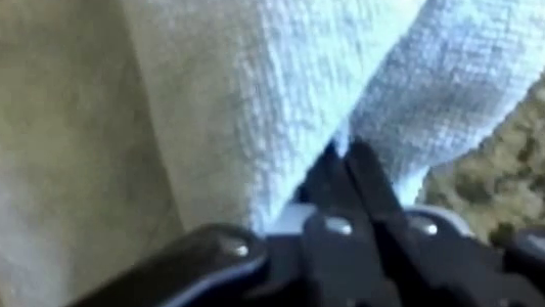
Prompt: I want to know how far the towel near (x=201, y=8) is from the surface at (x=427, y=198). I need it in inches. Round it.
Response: 3

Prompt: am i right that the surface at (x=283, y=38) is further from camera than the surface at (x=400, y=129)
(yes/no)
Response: no

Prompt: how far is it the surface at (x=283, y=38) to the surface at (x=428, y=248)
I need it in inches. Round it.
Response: 2

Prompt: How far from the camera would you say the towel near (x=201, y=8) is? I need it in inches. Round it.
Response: 5

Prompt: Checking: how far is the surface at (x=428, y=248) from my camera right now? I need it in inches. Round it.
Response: 5

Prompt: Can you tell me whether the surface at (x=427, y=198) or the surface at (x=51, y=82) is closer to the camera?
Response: surface at (x=51, y=82)

